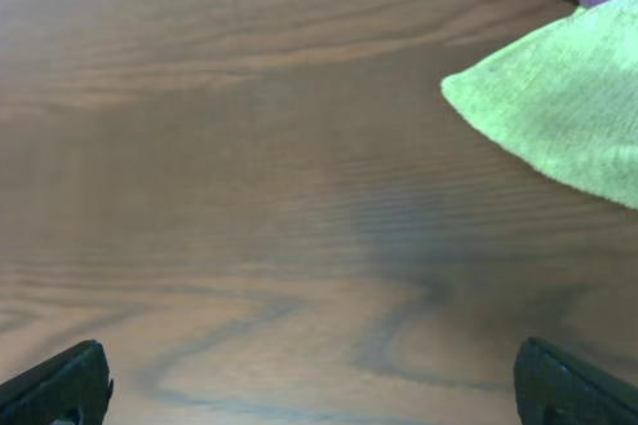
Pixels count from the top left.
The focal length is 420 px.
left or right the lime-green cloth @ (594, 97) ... Right.
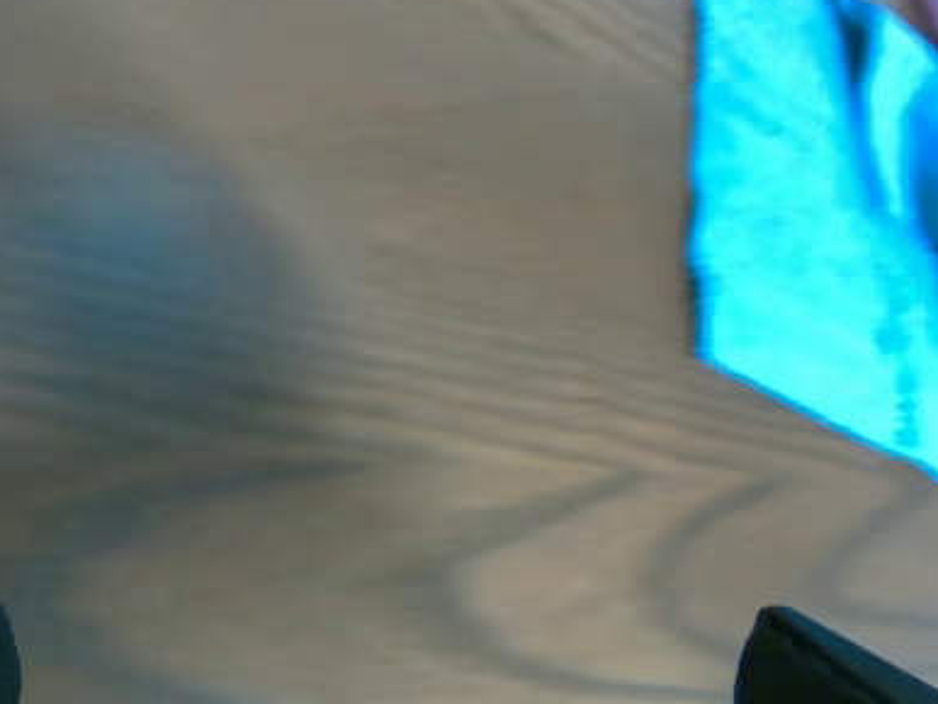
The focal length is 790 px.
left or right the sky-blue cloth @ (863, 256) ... Right.
